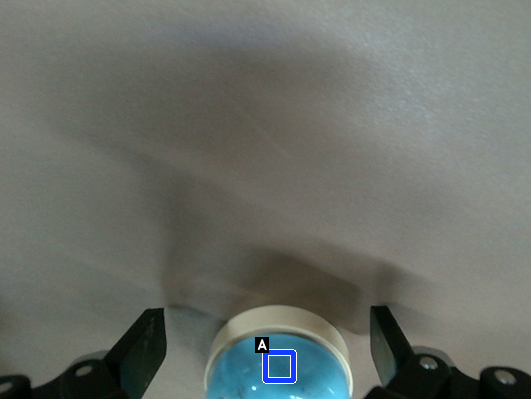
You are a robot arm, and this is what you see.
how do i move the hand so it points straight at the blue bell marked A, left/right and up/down right: 6 mm, down: 3 mm
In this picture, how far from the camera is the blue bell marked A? 128 mm
